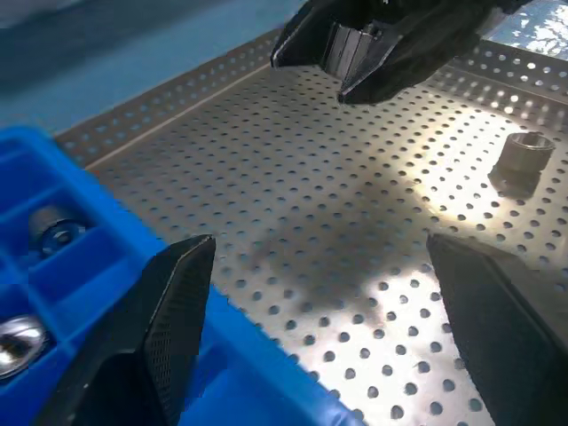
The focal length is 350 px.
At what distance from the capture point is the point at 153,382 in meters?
0.061

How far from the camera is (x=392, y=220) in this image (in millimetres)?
263

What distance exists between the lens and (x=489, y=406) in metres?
0.073

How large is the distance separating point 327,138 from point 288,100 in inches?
2.99

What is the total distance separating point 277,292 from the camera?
0.229m

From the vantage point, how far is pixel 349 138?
13.03 inches

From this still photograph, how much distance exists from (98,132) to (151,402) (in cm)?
31.4

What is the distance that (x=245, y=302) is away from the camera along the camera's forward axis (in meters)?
0.227

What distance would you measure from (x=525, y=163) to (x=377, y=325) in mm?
195

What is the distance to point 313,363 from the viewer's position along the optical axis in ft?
0.663

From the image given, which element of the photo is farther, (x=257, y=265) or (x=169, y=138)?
(x=169, y=138)

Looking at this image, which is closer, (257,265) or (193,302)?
(193,302)

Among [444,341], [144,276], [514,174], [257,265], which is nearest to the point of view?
[144,276]

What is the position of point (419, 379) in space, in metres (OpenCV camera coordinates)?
(0.076, 0.093, 0.193)

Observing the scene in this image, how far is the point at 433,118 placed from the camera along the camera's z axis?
0.346m

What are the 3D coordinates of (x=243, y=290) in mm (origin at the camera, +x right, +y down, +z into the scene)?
(-27, 51, 231)

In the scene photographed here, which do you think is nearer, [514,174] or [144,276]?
[144,276]

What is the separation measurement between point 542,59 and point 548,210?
0.199 meters

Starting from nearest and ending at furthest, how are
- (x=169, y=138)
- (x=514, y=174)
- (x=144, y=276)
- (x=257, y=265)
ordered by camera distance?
(x=144, y=276)
(x=257, y=265)
(x=514, y=174)
(x=169, y=138)

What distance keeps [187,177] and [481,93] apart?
0.318 metres

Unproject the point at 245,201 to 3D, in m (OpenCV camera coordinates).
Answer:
(-0.031, -0.011, 0.283)

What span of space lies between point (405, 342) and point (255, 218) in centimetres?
13.6

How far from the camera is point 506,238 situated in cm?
24.9
